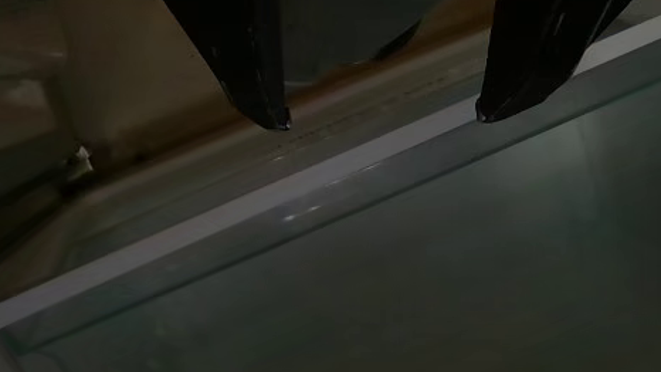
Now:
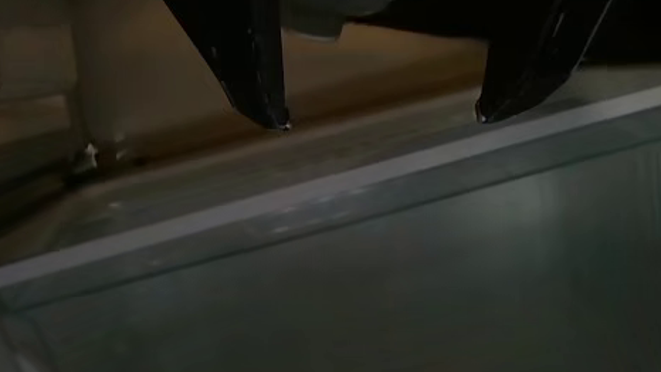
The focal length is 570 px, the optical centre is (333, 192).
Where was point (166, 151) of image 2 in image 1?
[165, 142]
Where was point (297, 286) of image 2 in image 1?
[351, 270]
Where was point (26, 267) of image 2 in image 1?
[36, 296]
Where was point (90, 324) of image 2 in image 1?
[121, 349]
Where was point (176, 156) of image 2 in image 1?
[178, 147]
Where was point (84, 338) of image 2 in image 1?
[117, 366]
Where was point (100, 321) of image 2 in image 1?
[132, 344]
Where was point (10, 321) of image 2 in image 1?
[28, 361]
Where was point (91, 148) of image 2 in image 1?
[83, 150]
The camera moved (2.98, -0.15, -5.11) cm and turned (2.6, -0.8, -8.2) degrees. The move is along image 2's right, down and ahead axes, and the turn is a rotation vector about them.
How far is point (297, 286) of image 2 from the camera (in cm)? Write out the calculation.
In image 1: (351, 270)
Lens distortion: small
Corrected for the turn = (351, 270) rotated by (-2.6, 0.8, 8.2) degrees = (346, 299)
Disparity in x = 346 − 297 = 49 px
Pixels from centre = 346 − 333 = 13 px
Depth = (focal length × move right − pixels from centre × move ahead) ÷ disparity = (570 × 2.98 − 13 × (-5.11)) ÷ 49 = (1698.6 − (-66.43)) ÷ 49 = 1765.03 ÷ 49 = 36.0 cm
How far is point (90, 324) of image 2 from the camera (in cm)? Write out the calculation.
In image 1: (121, 349)
Lens distortion: small
Corrected for the turn = (121, 349) rotated by (-2.6, 0.8, 8.2) degrees = (105, 344)
Disparity in y = 344 − 324 = 20 px
Pixels from centre = 344 − 192 = 152 px
Depth = (focal length × move down − pixels from centre × move ahead) ÷ disparity = (570 × (-0.15) − 152 × (-5.11)) ÷ 20 = (-85.5 − (-776.72)) ÷ 20 = 691.22 ÷ 20 = 34.6 cm
